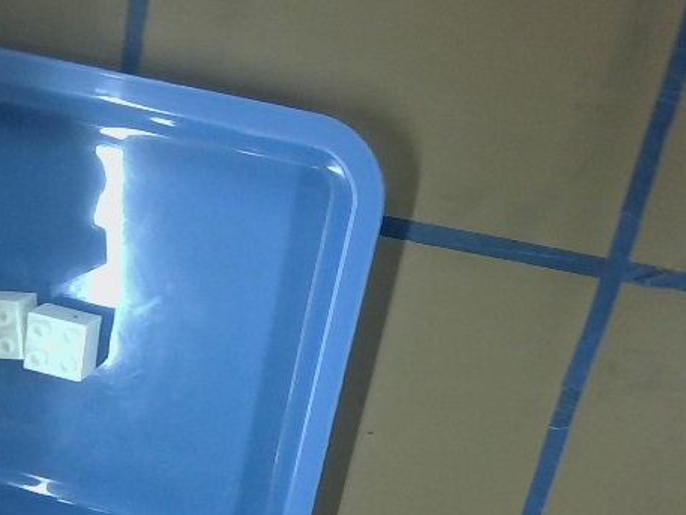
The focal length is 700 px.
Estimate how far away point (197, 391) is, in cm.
37.8
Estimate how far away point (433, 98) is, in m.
0.318
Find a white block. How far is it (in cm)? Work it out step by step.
Position in the image: (60, 335)
Endpoints: (26, 337), (96, 347)
Apparent size = sqrt((96 - 26)^2 + (347 - 337)^2) = 71 px
Real size ≈ 3.5 cm
Distance from the camera = focal length * real size / apparent size = 700 * 3.5 / 71 = 34.5 cm
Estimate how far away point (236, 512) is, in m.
0.397
